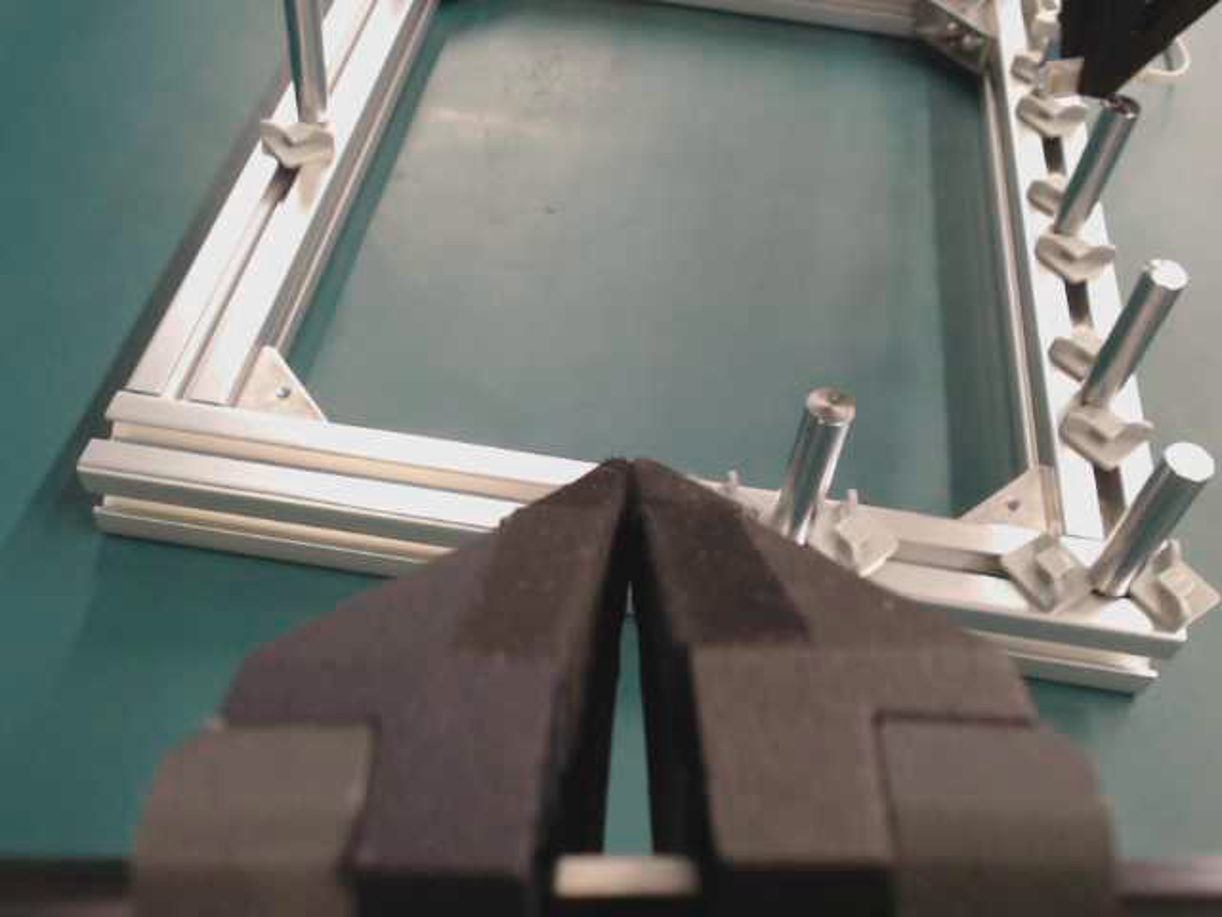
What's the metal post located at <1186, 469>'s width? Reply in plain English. A gripper closing on the metal post located at <1186, 469> needs an opening of about 1.2 centimeters.
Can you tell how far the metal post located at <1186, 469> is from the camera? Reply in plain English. The depth of the metal post located at <1186, 469> is 29.6 centimeters.
